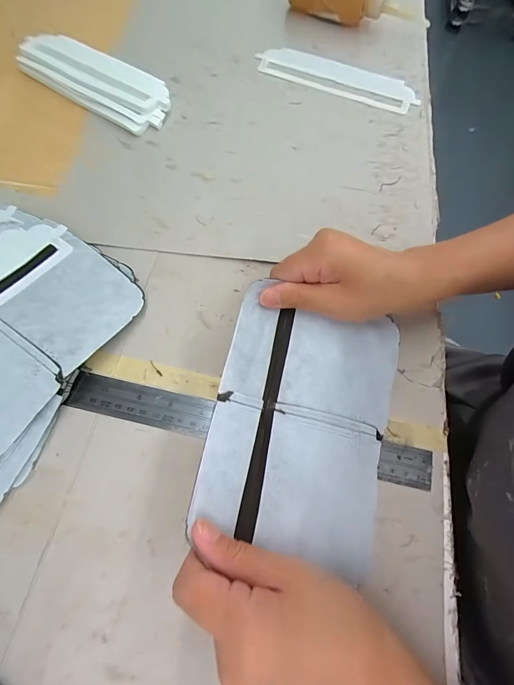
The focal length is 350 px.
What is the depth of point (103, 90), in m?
0.385
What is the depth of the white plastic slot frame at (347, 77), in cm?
41.2
